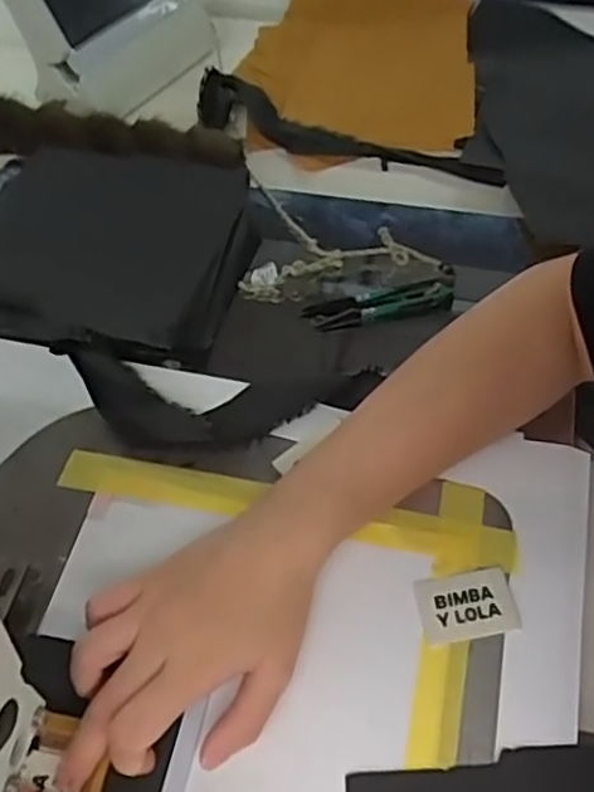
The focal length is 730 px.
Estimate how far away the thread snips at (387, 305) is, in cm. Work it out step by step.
Opposite edges: (302, 316), (453, 287)
Actual size ≈ 10.5 cm
Size in the image = √((453 − 302)² + (316 − 287)²) = 154 px
Distance = focal length × actual size / size in the image = 730 × 10.5 / 154 = 49.8 cm
